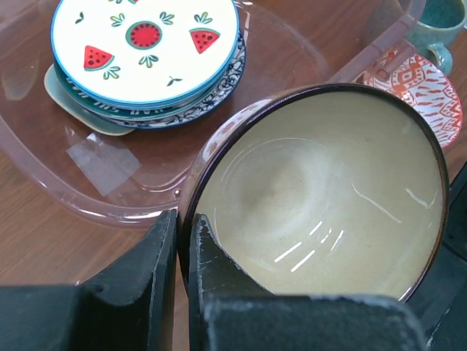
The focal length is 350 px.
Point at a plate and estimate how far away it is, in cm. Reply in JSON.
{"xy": [146, 27], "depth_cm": 39.5}
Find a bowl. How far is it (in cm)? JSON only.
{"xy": [320, 185], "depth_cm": 19.1}
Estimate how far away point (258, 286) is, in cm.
7.4
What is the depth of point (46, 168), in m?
0.227
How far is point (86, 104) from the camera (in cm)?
35.6
